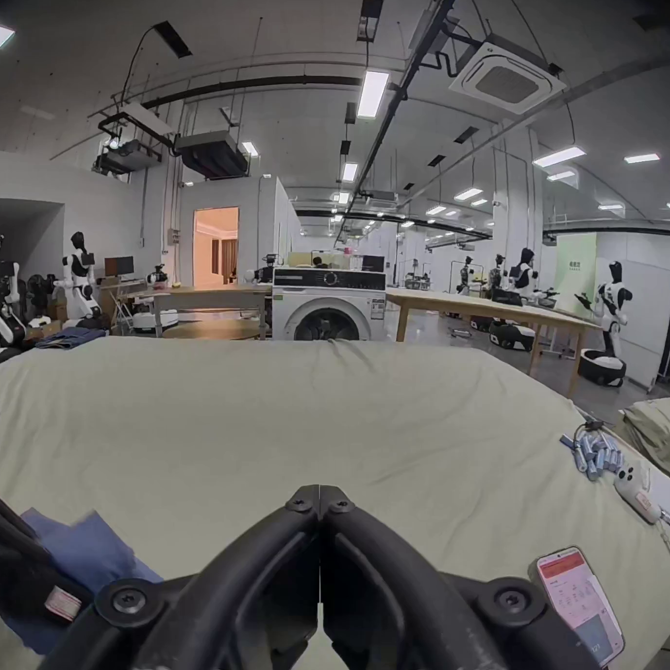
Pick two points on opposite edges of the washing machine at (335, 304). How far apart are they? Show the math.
Actual size ≈ 57.9 cm
Opposite edges: (272, 303), (384, 305)
Size in pixels = √((384 - 272)² + (305 - 303)²) = 112 px
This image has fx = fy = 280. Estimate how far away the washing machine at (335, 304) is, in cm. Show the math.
Depth = focal length · actual size / size in pixels = 280 · 57.9 / 112 = 144.8 cm
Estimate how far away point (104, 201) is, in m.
3.683
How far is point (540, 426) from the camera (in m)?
0.447
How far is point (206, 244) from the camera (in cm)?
650.1
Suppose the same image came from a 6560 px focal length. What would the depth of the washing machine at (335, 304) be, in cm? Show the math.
Depth = focal length · actual size / size in pixels = 6560 · 57.9 / 112 = 3391.3 cm
